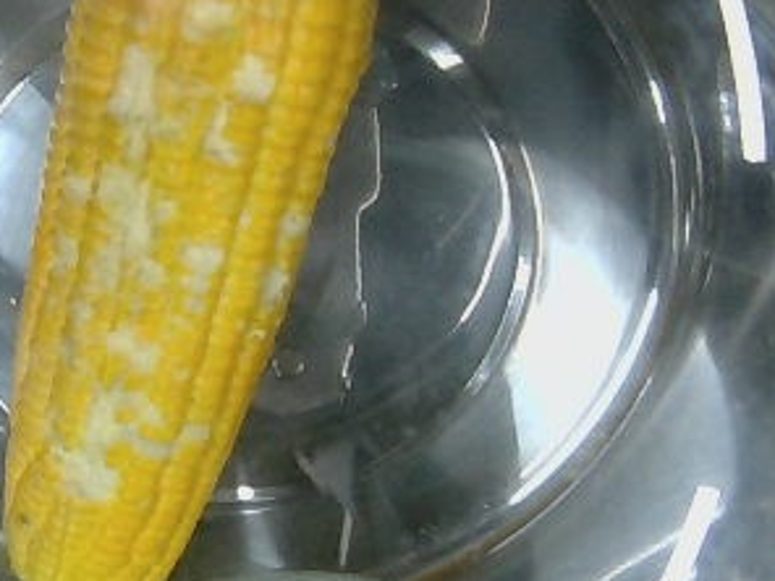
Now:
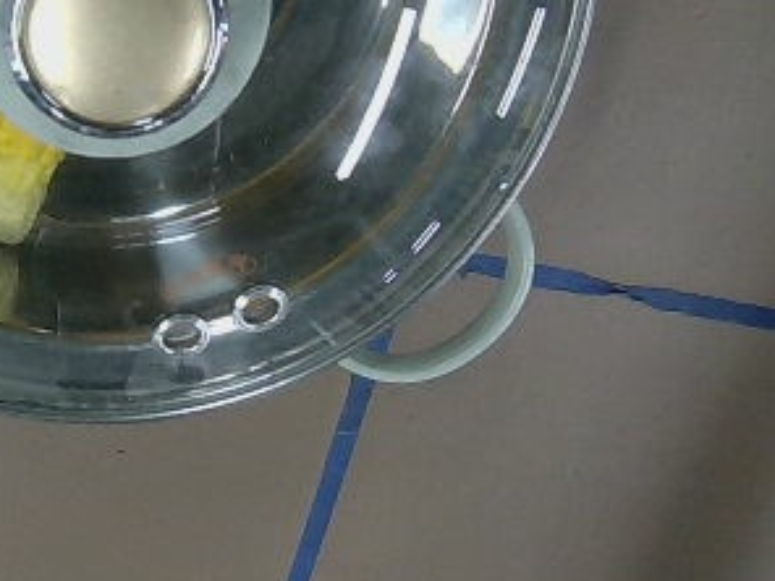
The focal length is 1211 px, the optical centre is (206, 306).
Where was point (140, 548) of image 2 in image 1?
out of view
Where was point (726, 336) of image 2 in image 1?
out of view
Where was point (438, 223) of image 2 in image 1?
out of view
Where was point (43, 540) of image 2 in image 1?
out of view
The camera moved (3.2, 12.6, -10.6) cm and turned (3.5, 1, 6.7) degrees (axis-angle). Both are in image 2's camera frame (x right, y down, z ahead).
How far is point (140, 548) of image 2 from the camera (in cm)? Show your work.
Match in image 1: out of view, so can't triangulate
Depth by eye ≈ 52.5 cm
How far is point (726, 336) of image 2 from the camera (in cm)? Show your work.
Match in image 1: out of view, so can't triangulate
Depth by eye ≈ 51.1 cm
